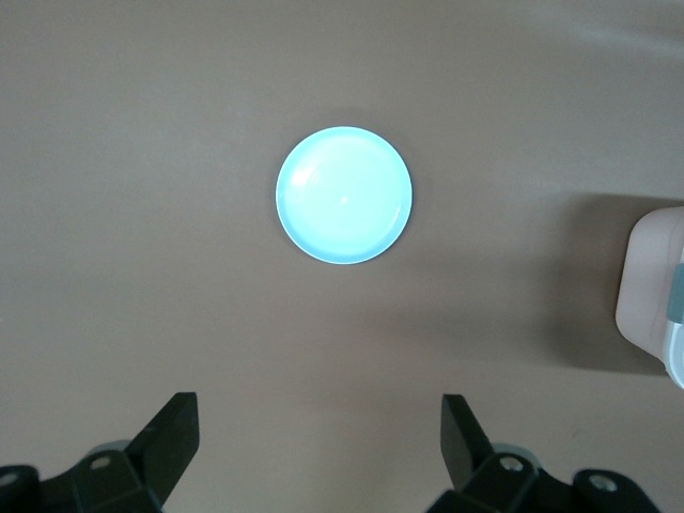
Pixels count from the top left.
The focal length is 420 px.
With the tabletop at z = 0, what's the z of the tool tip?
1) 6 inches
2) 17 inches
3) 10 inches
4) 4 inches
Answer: 2)
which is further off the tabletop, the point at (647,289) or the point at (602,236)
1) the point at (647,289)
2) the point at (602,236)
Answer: 1)
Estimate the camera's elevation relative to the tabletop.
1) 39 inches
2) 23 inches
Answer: 2)
